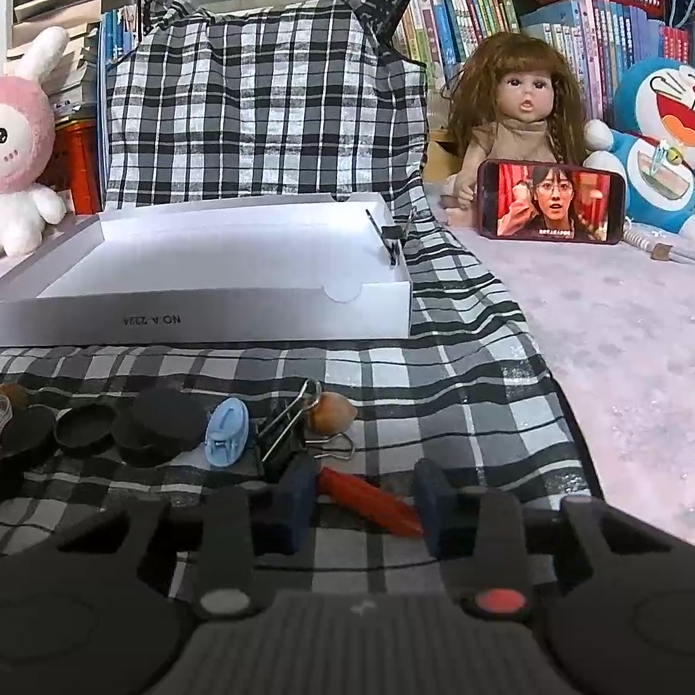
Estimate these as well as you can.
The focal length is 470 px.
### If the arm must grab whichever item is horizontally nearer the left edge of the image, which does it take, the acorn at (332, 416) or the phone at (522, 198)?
the acorn

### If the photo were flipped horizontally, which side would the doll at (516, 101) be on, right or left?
left

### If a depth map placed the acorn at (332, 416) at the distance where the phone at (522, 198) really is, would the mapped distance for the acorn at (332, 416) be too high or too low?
too high

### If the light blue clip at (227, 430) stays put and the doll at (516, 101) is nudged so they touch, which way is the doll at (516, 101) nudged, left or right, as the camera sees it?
left

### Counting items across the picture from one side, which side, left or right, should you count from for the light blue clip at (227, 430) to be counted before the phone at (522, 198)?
left

